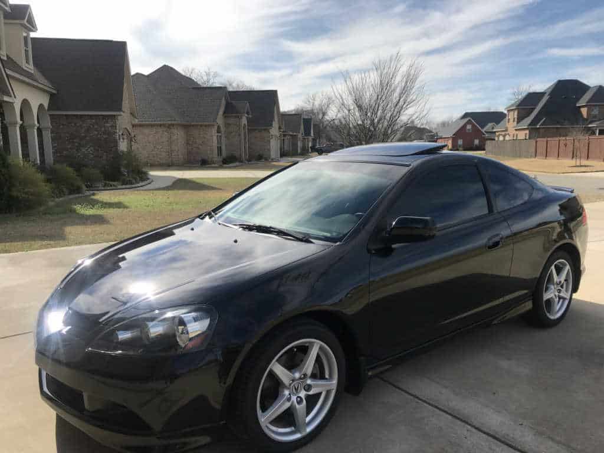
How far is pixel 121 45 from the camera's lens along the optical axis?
83.3 feet

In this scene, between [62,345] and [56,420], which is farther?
[56,420]

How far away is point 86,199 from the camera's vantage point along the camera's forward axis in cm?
1533

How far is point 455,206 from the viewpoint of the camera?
3604 millimetres

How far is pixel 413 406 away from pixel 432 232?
3.75ft

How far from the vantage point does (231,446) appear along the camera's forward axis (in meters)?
2.74

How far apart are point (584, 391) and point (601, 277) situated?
3291mm

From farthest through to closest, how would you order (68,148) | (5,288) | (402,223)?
(68,148) → (5,288) → (402,223)

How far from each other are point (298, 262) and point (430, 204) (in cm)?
125

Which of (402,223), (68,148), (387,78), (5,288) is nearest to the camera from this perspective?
(402,223)

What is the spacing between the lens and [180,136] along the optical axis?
3759 centimetres

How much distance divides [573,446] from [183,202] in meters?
13.2

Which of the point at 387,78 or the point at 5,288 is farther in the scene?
the point at 387,78

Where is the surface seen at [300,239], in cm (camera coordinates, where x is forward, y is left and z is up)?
(306, 1, -8)

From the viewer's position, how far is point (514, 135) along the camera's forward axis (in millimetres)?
65000

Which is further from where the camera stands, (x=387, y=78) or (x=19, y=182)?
(x=387, y=78)

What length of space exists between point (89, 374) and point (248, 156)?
151ft

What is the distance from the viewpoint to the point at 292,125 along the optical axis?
65.9 metres

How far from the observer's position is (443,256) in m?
3.31

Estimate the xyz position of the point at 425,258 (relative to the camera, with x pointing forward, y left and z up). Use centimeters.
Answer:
(321, -82, -21)

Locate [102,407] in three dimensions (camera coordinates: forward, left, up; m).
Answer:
(2.30, 0.95, -0.86)

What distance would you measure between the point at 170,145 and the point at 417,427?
37.0 m

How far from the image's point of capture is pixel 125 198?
15844mm
